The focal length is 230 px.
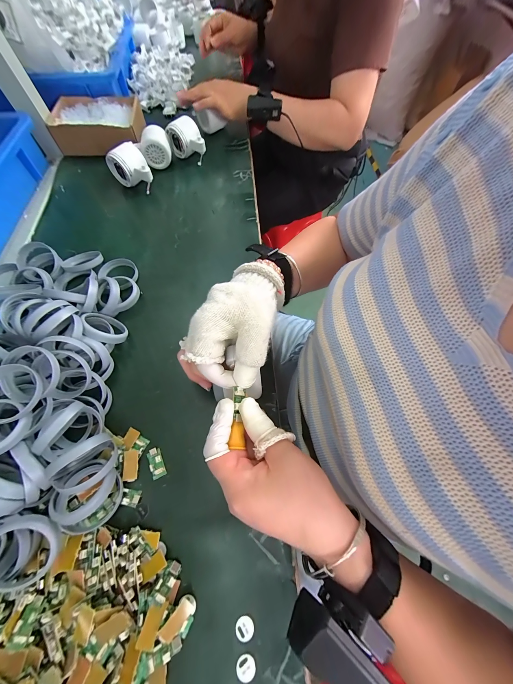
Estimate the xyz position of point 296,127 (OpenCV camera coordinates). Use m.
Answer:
(0.090, -0.480, 0.525)

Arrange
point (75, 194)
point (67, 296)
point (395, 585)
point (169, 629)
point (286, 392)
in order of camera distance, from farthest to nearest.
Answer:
point (75, 194)
point (286, 392)
point (67, 296)
point (169, 629)
point (395, 585)

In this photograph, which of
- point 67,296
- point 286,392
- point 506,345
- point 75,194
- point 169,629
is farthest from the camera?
point 75,194

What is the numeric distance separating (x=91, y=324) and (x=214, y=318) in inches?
8.59

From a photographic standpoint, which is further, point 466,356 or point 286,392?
point 286,392

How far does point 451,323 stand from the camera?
161 mm

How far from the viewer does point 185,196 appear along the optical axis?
18.30 inches

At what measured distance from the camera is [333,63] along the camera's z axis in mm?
503

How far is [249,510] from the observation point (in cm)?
16.8

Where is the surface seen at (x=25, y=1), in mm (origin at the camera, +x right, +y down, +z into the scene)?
(-455, -671, 462)

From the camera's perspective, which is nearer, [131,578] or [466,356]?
[466,356]

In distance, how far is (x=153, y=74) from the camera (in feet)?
2.130

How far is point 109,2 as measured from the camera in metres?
0.655

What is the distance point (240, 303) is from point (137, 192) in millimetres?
437

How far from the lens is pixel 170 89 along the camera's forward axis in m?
0.644

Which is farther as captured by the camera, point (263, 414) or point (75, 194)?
point (75, 194)

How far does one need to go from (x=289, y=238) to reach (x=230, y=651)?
1.041 m

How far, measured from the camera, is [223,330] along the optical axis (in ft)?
0.721

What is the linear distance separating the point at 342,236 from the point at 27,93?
681mm

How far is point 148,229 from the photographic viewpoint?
1.455 ft

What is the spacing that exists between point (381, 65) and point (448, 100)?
2183 millimetres

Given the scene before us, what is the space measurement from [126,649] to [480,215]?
0.455 m

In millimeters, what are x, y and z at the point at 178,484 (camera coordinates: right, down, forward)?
(-90, 164, 271)
